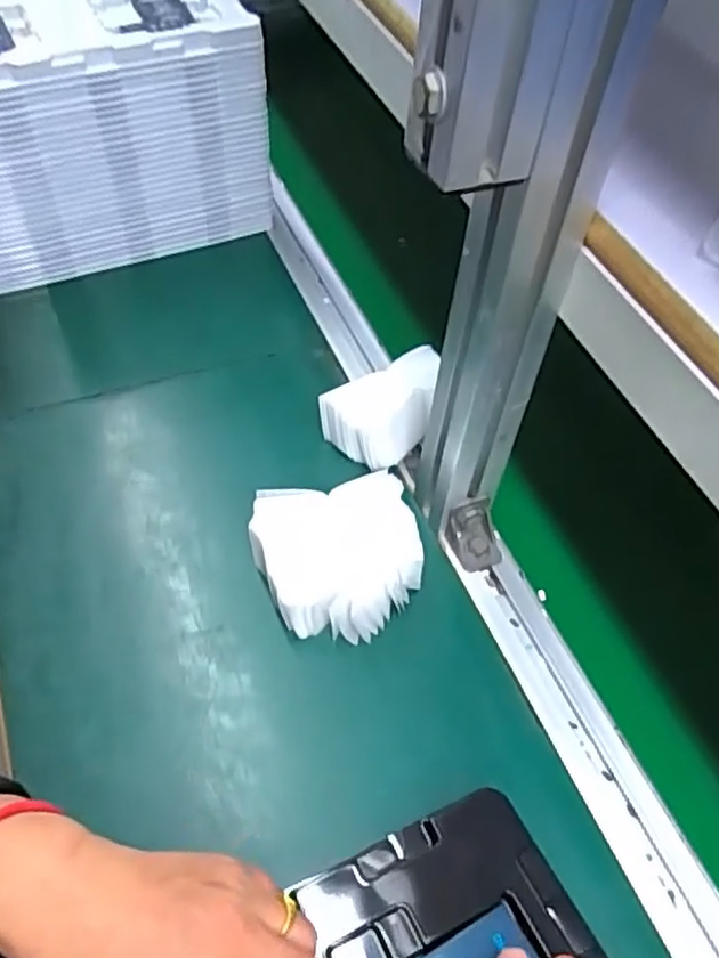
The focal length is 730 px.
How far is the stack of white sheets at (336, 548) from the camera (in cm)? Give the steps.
Endpoints: (253, 558), (424, 558)
Physical size ≈ 10.9 cm
Size in pixels = 424 - 253 = 171 px
Distance from the camera = focal length * physical size / size in pixels = 730 * 10.9 / 171 = 46.5 cm
